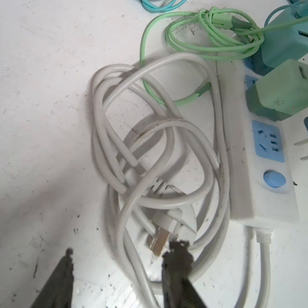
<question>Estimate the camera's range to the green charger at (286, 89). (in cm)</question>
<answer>It's about 20.2 cm away.</answer>
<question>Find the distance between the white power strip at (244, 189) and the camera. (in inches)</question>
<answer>The white power strip at (244, 189) sits about 8.3 in away.</answer>
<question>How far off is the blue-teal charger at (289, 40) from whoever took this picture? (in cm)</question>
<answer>21.5 cm from the camera.</answer>
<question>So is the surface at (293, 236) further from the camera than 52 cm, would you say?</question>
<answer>nope</answer>
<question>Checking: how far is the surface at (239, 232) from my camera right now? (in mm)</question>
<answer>I'd estimate 224 mm.</answer>
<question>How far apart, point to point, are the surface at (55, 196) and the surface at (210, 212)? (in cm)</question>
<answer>That's roughly 13.4 cm.</answer>
